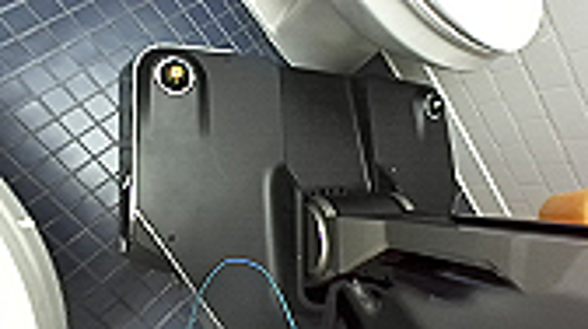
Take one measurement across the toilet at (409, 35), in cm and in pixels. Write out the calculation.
Actual span ≈ 54.7 cm
Opposite edges: (271, 35), (530, 35)
Span in pixels = 530 - 271 = 259 px
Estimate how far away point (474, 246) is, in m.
0.261
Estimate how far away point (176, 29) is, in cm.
73.3
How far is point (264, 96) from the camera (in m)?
0.516
